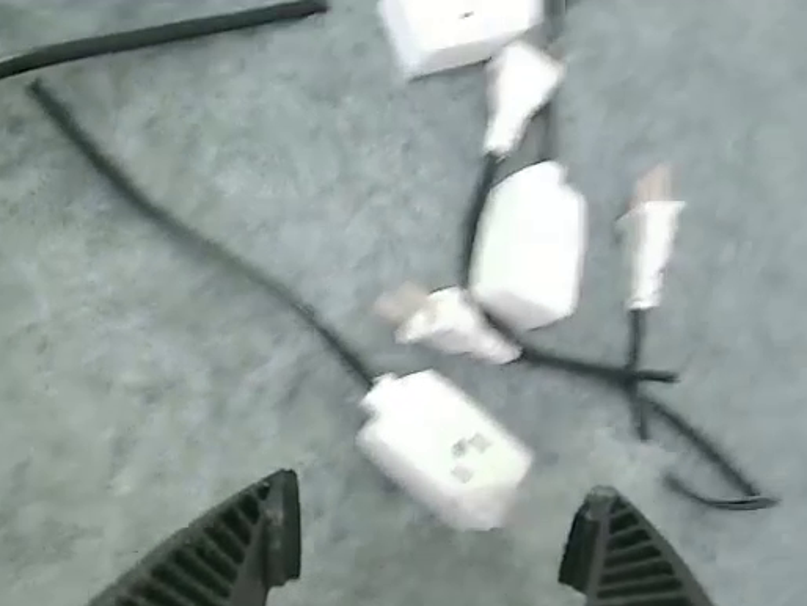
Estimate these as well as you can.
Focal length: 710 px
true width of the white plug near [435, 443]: 35 millimeters.
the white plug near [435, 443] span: 56 millimeters.
